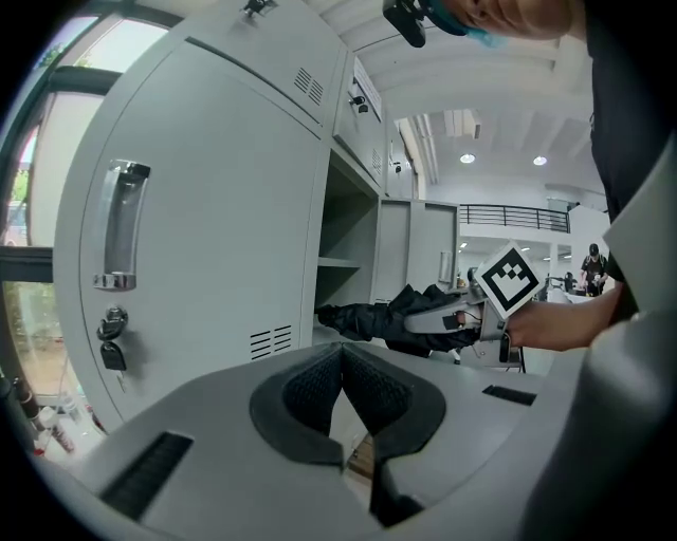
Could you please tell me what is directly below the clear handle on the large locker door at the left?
A lock with a key

Tell me which of the surface at (388, 293) and the surface at (270, 140) sits nearer to the lens.
The surface at (270, 140).

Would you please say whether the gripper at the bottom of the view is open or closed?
Closed, with its tips touching

checking depth order, the surface at (267, 304) or the spot at pixel (369, 317) nearer the camera?
The surface at (267, 304).

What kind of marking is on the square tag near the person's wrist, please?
A black and white pixel-like pattern

What is the true 3D distance from the surface at (259, 249) to the spot at pixel (369, 317)? Give it in millimeters.
Approx. 203 millimetres.

